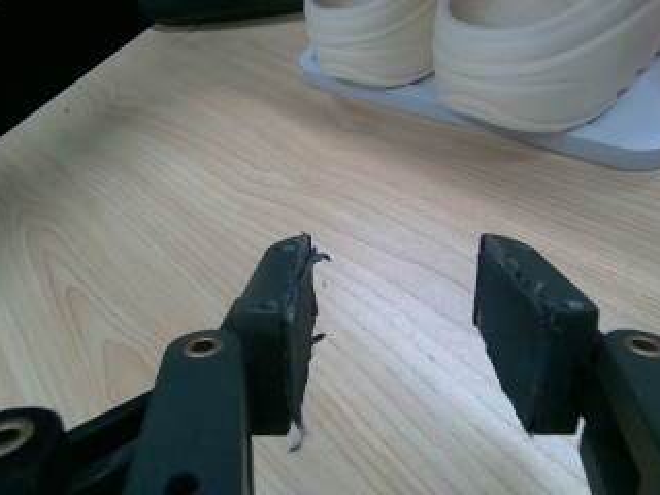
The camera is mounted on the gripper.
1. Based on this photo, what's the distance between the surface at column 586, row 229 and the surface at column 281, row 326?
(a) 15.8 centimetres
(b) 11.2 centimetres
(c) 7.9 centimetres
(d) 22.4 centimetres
(a) 15.8 centimetres
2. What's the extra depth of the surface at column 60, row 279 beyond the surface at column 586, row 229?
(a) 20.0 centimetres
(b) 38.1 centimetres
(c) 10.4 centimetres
(c) 10.4 centimetres
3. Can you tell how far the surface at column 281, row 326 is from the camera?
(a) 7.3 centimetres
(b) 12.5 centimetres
(a) 7.3 centimetres
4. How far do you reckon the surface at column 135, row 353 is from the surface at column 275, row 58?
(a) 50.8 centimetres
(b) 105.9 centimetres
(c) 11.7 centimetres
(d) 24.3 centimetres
(d) 24.3 centimetres
